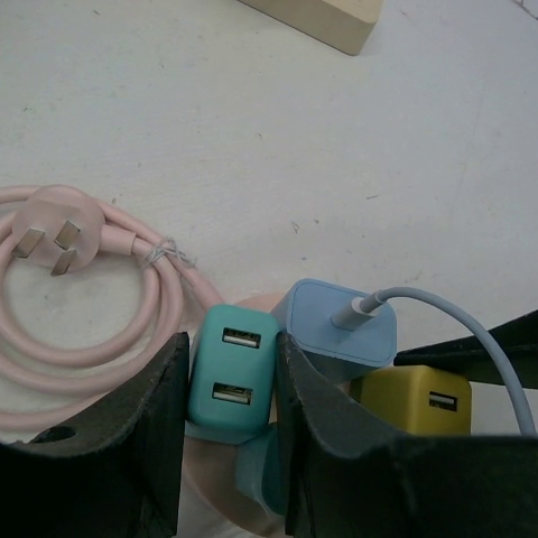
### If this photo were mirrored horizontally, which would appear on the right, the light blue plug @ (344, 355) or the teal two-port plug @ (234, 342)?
the teal two-port plug

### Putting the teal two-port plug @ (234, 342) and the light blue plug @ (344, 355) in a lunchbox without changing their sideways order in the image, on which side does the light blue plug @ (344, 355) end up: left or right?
right

